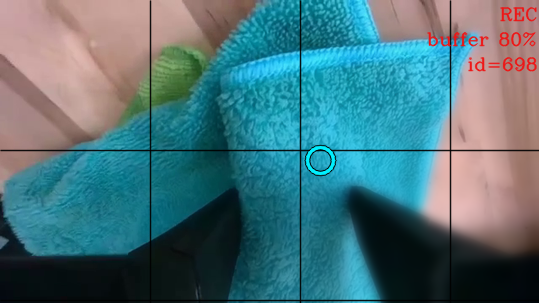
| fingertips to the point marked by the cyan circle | right: 0.3 inches, up: 0.7 inches, back: 0.1 inches |
